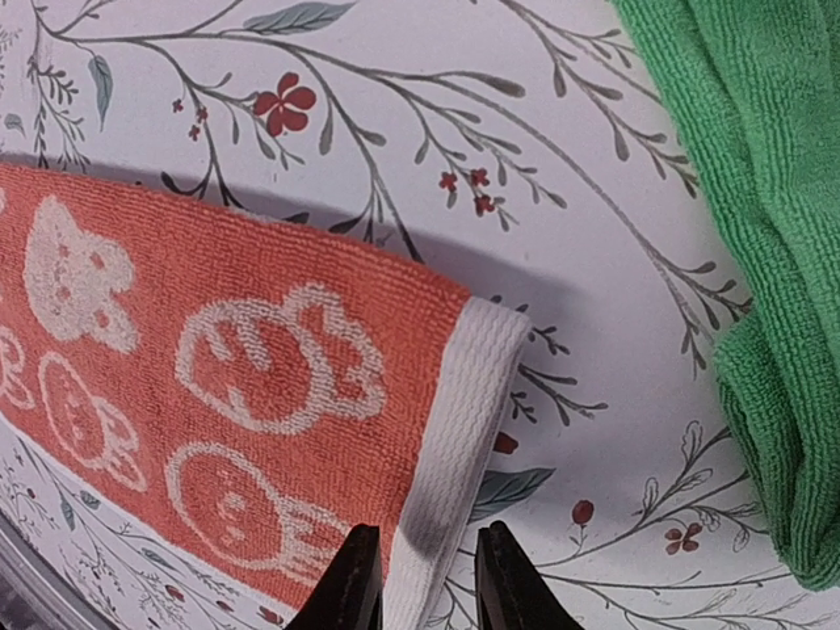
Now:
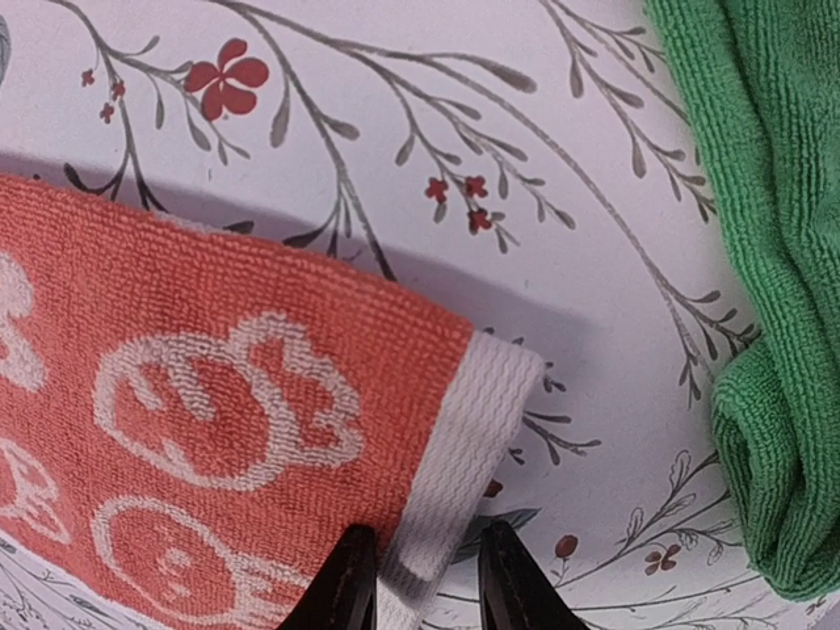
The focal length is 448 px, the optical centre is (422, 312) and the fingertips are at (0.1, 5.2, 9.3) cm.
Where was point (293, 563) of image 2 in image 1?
[329, 507]
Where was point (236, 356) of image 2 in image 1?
[288, 318]
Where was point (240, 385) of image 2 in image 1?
[291, 342]
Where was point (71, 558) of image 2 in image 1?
[145, 505]
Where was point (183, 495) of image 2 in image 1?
[241, 440]
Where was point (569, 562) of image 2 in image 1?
[587, 530]
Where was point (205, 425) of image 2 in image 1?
[262, 374]
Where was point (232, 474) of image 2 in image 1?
[280, 418]
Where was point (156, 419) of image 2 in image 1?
[225, 368]
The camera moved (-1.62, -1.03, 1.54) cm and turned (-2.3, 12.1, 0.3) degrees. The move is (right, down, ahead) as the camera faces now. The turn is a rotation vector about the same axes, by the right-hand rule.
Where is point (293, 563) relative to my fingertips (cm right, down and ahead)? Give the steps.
Match in image 1: (329, 507)
Lens distortion: too large to triangulate
Depth ~ 9.0 cm
Right of the camera ~ -3.0 cm
Down from the camera ~ 5.8 cm
From the fingertips = (right, down, depth) - fingertips = (-3.0, 5.8, 9.0) - (0.1, 5.2, 9.3) = (-3.1, 0.6, -0.3) cm
Between the fingers? maybe
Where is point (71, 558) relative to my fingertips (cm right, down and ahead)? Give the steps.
Match in image 1: (145, 505)
Lens distortion: too large to triangulate
Depth ~ 9.5 cm
Right of the camera ~ -10.9 cm
Down from the camera ~ 7.7 cm
From the fingertips = (right, down, depth) - fingertips = (-10.9, 7.7, 9.5) - (0.1, 5.2, 9.3) = (-11.0, 2.5, 0.2) cm
Between the fingers? no
